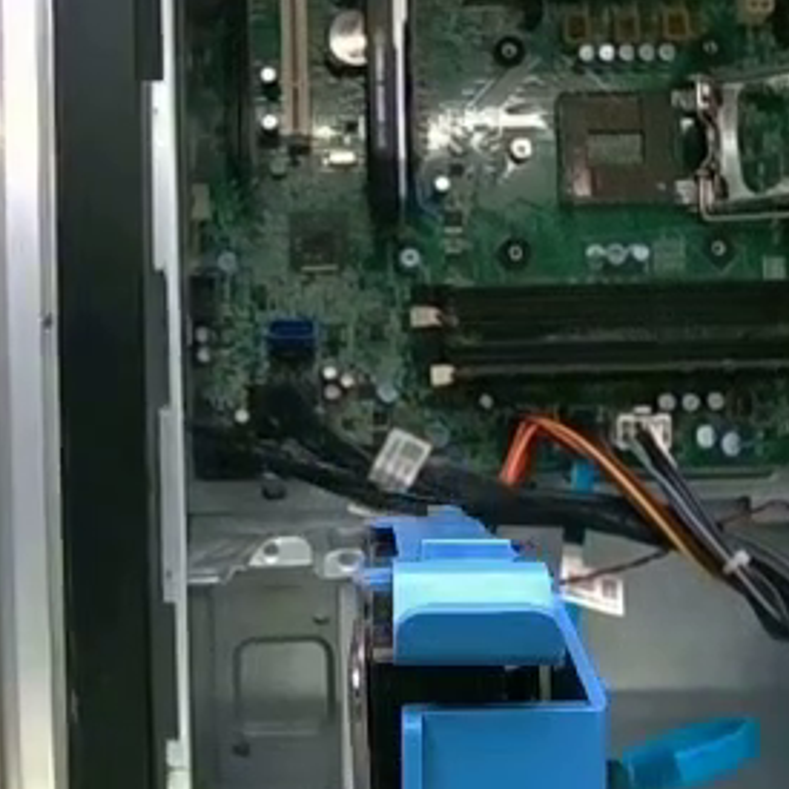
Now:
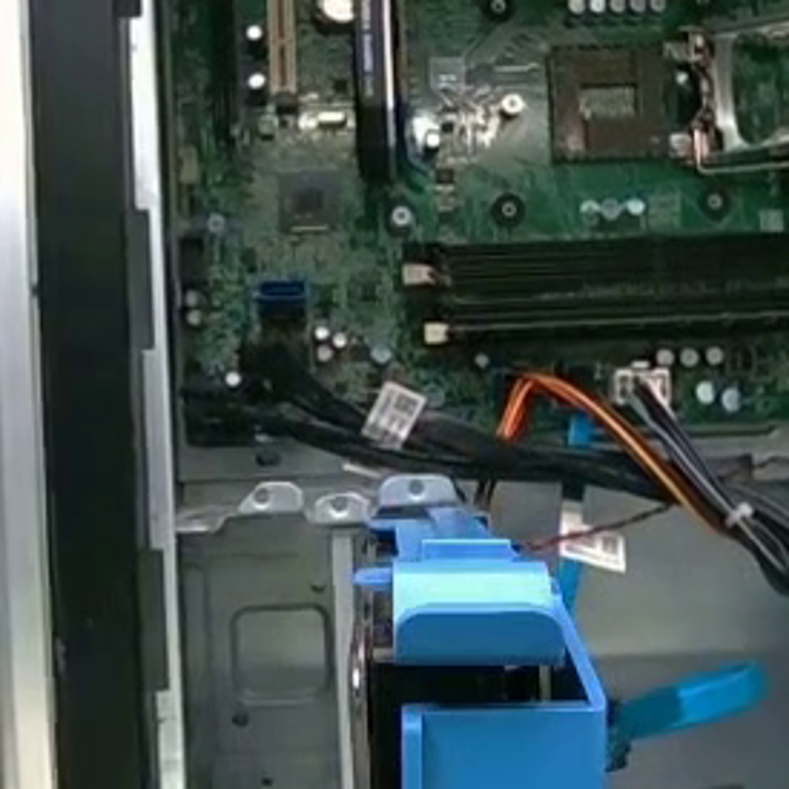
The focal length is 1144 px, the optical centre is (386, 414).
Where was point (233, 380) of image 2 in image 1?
[242, 416]
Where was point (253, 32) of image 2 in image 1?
[268, 74]
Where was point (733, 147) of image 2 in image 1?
[737, 196]
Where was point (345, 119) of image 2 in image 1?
[356, 160]
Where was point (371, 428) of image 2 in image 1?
[377, 473]
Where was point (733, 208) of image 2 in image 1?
[736, 254]
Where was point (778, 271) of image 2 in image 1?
[780, 318]
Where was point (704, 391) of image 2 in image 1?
[704, 435]
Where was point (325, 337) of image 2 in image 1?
[333, 376]
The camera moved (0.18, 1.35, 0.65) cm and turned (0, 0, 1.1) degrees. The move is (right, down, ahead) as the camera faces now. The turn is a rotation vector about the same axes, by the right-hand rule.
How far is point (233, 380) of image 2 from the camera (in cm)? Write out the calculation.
Match in image 1: (242, 416)
Lens distortion: small
With the camera's turn undone = (242, 416) rotated by (0, 0, -1.1) degrees = (242, 419)
Parallax in y = 419 - 380 = 39 px
Pixels from centre = 419 - 414 = 5 px
Depth = (focal length * move down - pixels from centre * move ahead) / parallax = (1144 * 1.35 - 5 * 0.65) / 39 = (1544.4 - 3.25) / 39 = 1541.15 / 39 = 39.5 cm
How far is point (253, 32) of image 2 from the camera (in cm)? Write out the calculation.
Match in image 1: (268, 74)
Lens distortion: small
With the camera's turn undone = (268, 74) rotated by (0, 0, -1.1) degrees = (261, 76)
Parallax in y = 76 - 32 = 44 px
Pixels from centre = 76 - 414 = -338 px
Depth = (focal length * move down - pixels from centre * move ahead) / parallax = (1144 * 1.35 - (-338) * 0.65) / 44 = (1544.4 - (-219.7)) / 44 = 1764.1 / 44 = 40.1 cm
